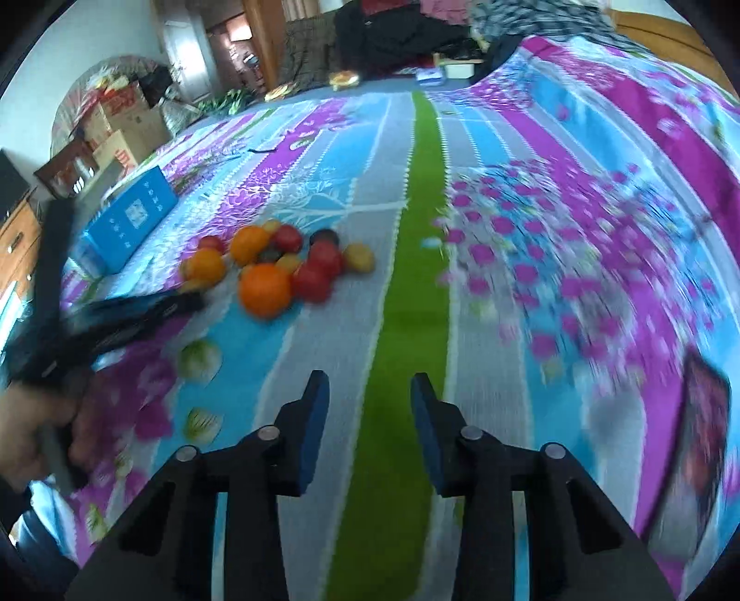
sensor-to-spot at pixel (294, 290) distance (m) = 0.199
sensor-to-spot at pixel (274, 213) distance (m) = 0.296
sensor-to-spot at pixel (379, 432) distance (m) = 0.142
sensor-to-spot at pixel (526, 309) distance (m) = 0.172
sensor-to-spot at pixel (508, 376) distance (m) = 0.146
sensor-to-spot at pixel (563, 436) distance (m) = 0.115
